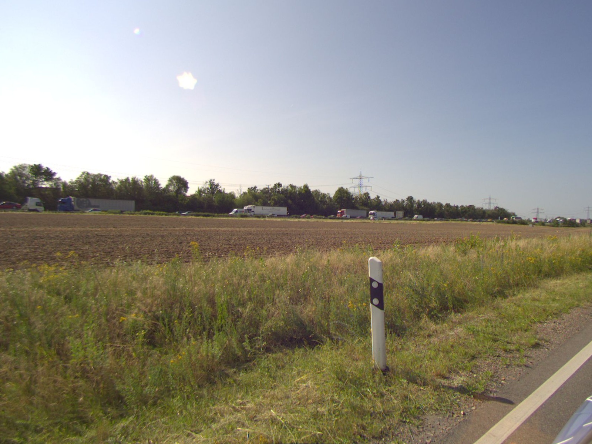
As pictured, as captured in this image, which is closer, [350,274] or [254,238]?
[350,274]

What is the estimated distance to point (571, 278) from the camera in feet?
31.4

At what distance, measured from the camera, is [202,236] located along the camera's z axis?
16.8 meters

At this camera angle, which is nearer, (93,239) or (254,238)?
(93,239)

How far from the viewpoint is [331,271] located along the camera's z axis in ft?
23.8

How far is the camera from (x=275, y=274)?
22.4ft

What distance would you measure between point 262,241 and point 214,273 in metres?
8.97

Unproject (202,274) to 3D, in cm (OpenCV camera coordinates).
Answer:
(-156, 84, 617)

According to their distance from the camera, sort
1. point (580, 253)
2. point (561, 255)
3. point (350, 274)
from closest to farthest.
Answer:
point (350, 274) → point (561, 255) → point (580, 253)

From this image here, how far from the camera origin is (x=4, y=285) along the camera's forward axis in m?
4.46

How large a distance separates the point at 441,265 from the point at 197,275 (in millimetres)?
5177

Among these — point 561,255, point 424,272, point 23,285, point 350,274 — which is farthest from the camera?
point 561,255

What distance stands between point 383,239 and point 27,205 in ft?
229

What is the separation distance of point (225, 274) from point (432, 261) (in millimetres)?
5002

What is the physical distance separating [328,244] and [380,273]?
25.4ft

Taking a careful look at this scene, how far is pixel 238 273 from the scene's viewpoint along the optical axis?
638cm

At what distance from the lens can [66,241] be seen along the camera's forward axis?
12.9 meters

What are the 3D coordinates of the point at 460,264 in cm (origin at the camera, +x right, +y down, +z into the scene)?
(401, 100, 888)

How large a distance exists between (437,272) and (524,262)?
4768 mm

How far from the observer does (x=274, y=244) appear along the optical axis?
1436 centimetres

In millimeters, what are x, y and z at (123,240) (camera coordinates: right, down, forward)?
(-6261, 653, 13462)

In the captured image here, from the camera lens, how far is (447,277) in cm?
770

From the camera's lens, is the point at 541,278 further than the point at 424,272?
Yes
